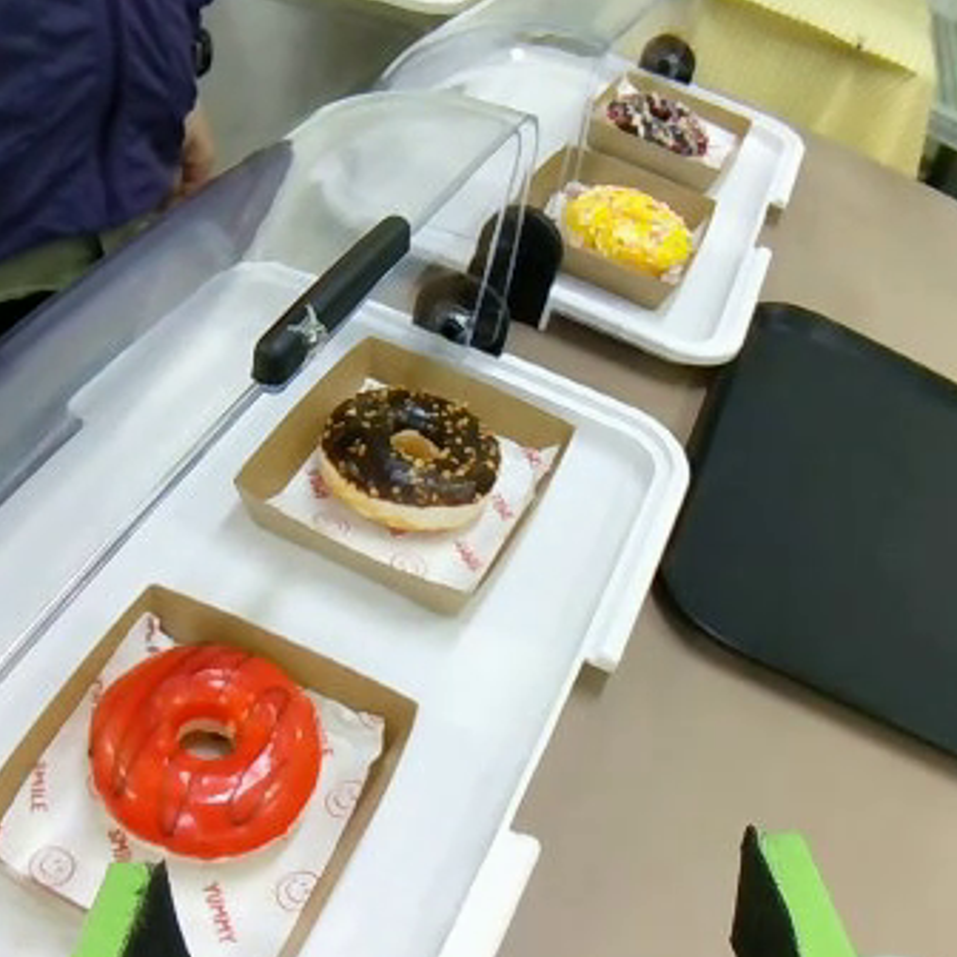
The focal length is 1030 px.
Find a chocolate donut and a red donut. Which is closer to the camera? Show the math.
Chocolate donut: at (408, 457), depth ≈ 52.5 cm
Red donut: at (172, 798), depth ≈ 37.8 cm
Depths: 37.8 < 52.5
Closer to the camera: red donut
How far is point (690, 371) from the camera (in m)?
0.66
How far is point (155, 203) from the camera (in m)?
0.69
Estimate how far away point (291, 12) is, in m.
1.17
